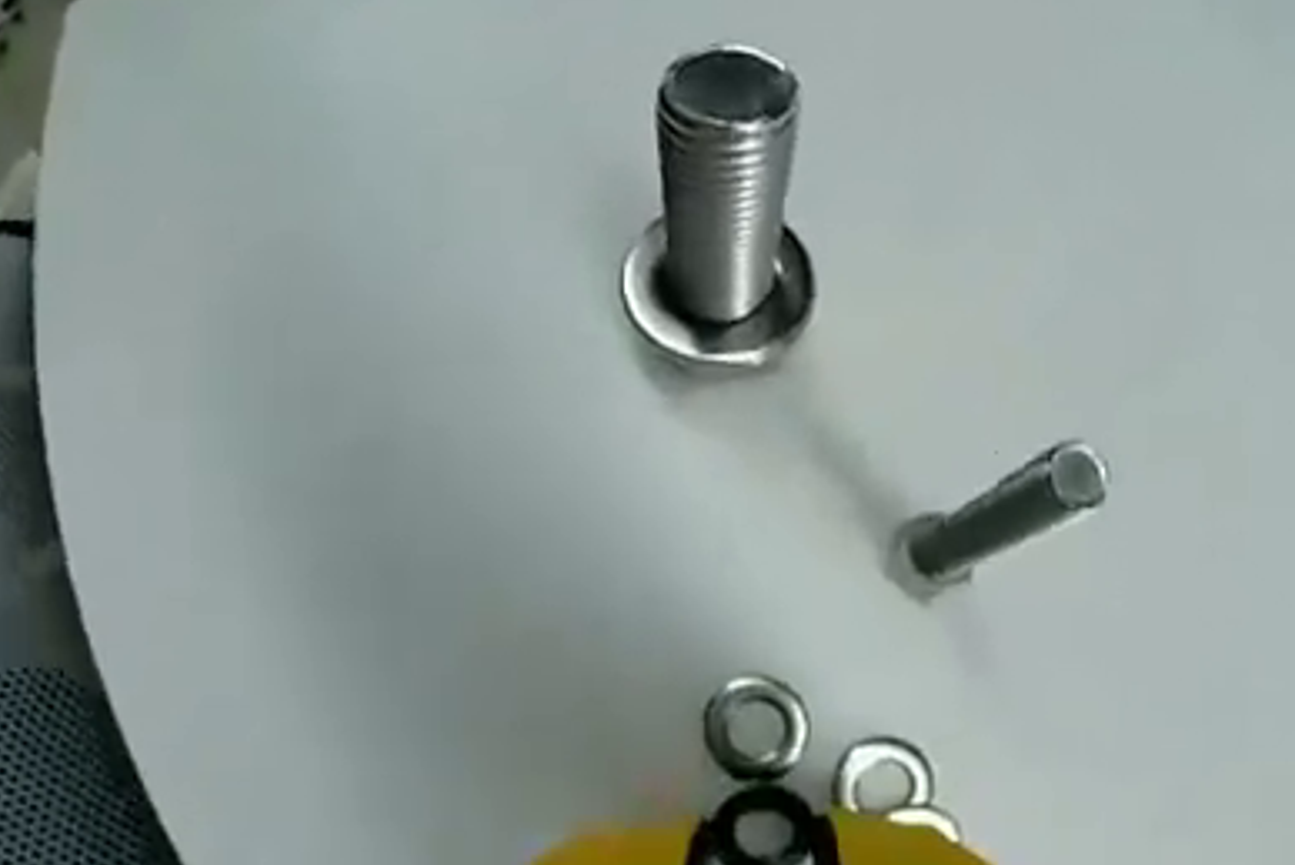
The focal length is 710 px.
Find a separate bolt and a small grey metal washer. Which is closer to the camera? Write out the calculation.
Separate bolt: at (1059, 489), depth: about 7.6 cm
Small grey metal washer: at (749, 693), depth: about 12.6 cm
Compare the depths: 7.6 < 12.6
Answer: separate bolt
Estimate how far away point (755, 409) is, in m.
0.14
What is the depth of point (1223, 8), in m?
0.19
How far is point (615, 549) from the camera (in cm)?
13.2
